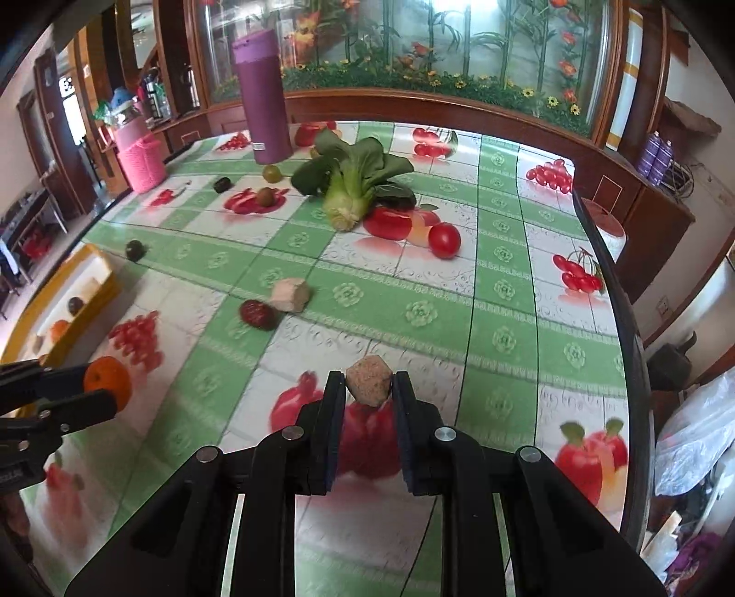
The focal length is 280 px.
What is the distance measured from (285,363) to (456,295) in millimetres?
140

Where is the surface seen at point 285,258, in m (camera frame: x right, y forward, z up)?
(-0.071, 0.245, 0.043)

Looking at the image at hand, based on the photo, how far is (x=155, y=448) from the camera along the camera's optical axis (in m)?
0.14

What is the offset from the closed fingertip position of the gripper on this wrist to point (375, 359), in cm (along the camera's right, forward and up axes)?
(0.4, -0.3, 1.3)

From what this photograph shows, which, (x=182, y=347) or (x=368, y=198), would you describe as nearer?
(x=182, y=347)

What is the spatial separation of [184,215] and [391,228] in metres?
0.27

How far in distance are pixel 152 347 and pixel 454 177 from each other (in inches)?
15.60

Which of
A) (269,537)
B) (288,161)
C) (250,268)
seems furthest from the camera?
(288,161)

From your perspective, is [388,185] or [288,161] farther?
[288,161]

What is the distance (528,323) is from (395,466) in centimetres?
15.0

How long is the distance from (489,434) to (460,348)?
0.06m

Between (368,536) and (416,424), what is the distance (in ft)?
0.30

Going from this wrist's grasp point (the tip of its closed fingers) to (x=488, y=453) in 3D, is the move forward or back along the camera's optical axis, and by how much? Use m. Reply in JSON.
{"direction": "back", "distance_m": 0.057}

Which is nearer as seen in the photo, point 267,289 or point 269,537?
point 269,537

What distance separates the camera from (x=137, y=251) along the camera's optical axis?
252 millimetres

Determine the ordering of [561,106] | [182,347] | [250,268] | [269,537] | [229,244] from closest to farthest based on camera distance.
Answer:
[269,537], [182,347], [250,268], [229,244], [561,106]

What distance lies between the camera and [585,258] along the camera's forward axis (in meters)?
0.24

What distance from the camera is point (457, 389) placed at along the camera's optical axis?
0.559 feet

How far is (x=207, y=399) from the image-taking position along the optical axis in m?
0.16

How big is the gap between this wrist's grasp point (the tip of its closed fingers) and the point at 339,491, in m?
0.07

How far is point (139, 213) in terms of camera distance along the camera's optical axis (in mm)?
331

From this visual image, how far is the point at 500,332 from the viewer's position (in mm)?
196

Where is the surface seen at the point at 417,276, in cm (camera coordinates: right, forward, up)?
(4.3, 23.0, 2.5)

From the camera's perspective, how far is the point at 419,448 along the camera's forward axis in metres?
0.08

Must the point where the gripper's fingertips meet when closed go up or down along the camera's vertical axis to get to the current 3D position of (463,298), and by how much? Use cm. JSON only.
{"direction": "up", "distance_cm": 4.3}

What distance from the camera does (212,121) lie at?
105.4cm

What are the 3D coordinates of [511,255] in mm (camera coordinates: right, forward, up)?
(144, 248, 50)
